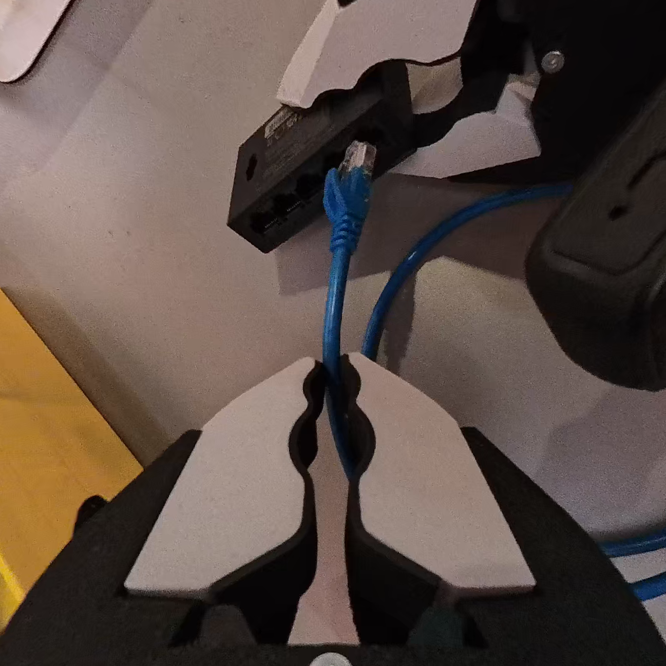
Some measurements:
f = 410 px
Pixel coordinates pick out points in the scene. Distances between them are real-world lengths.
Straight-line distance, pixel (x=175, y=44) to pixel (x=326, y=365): 25.9 cm.
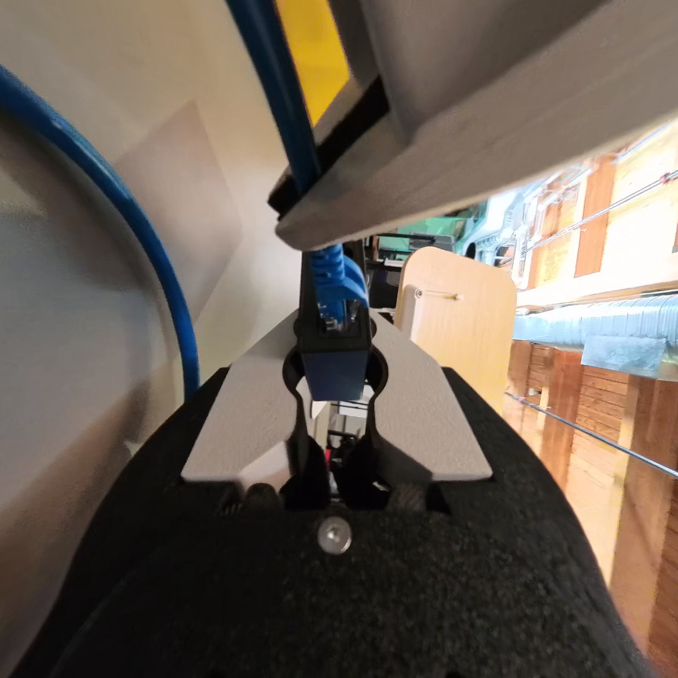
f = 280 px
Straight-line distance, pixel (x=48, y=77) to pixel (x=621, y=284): 363.0 cm.
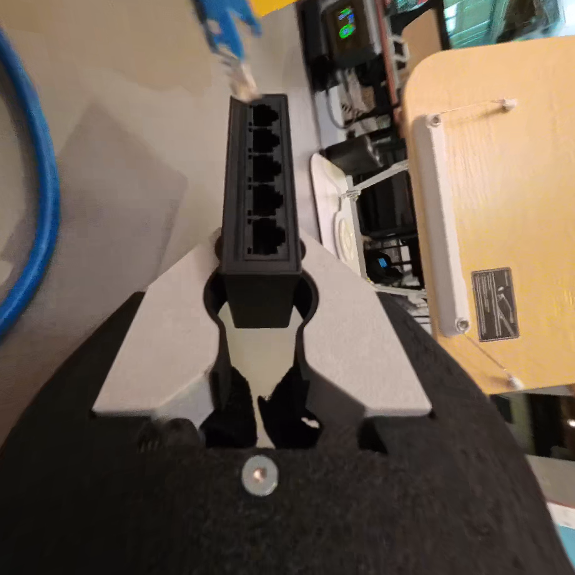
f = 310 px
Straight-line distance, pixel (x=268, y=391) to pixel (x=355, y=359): 17.4 cm.
